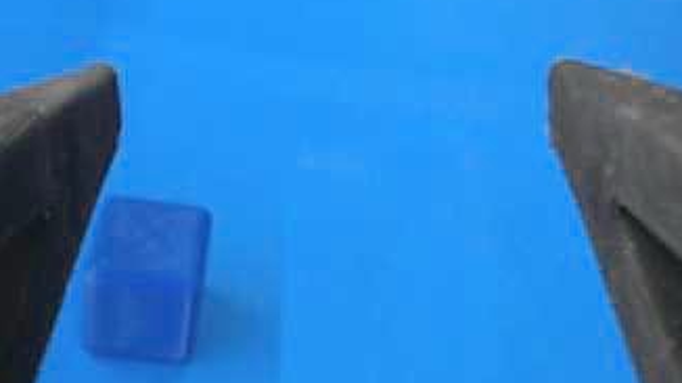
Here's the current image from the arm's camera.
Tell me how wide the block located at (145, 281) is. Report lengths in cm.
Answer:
approximately 3.6 centimeters
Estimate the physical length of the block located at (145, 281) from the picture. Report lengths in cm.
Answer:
approximately 5.6 centimeters
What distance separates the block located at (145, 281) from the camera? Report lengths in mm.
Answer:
approximately 439 millimeters
